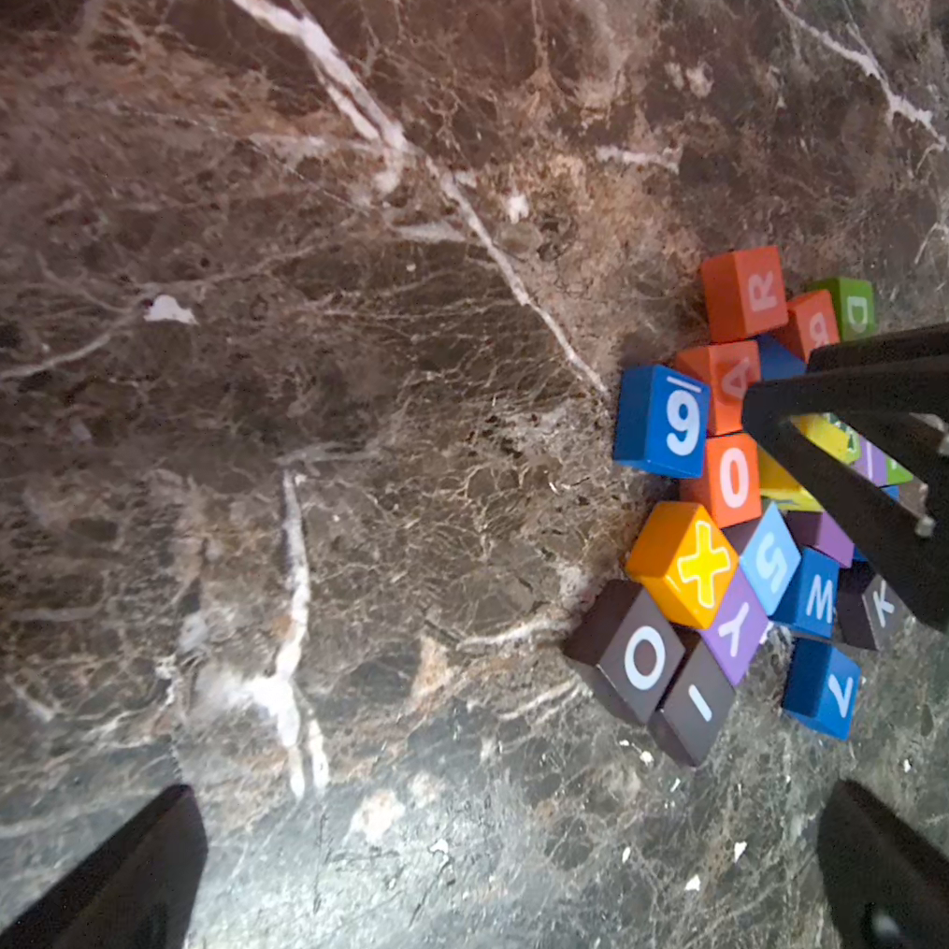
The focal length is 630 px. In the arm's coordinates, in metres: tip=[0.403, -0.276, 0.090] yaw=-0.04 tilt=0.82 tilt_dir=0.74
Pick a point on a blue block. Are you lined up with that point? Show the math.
Blue block: pixel (826, 676)
Spot straight below the gripper: (328, 702)
Offset right in the picture ≈ 0.205 m
Offset up in the picture ≈ -0.022 m, after correcting for the viewing angle (in raw pixels, the point is above the landing spot)
Picture right, in the arm's axes = (cos(yaw), sin(yaw)) = (cos(-0.04), sin(-0.04)) = (0.999, -0.040)
Picture up, in the arm's axes = (-sin(yaw), cos(yaw)) = (0.040, 0.999)
Move = offset right × picture right + offset up × picture up = 0.205 × (0.999, -0.040) + (-0.022) × (0.040, 0.999) = (0.204, -0.030) m
Target = tip + move = (0.403, -0.276) + (0.204, -0.030) = (0.607, -0.306) m
Length of the move = √(0.204² + (-0.030)²) = 0.206 m
Lined up (within 0.02 m)? 0.206 ≥ 0.02, so no
